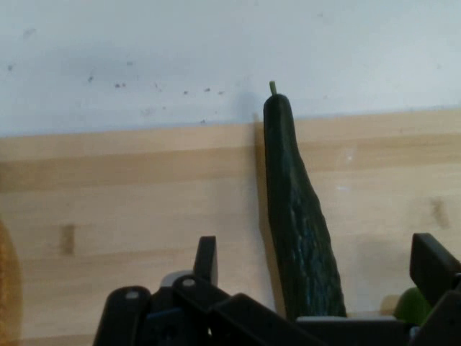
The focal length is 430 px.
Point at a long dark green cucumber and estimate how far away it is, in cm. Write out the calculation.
Location: (307, 269)
Endpoints: (268, 206), (317, 197)
Apparent span = √((317 − 268)² + (206 − 197)²) = 50 px
True span ≈ 3.1 cm
Depth = focal length × true span ÷ apparent span = 430 × 3.1 ÷ 50 = 26.7 cm
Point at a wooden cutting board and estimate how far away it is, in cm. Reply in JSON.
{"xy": [104, 212], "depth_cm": 30.3}
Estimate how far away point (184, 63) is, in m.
0.376
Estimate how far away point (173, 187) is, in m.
0.312
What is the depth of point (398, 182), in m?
0.317
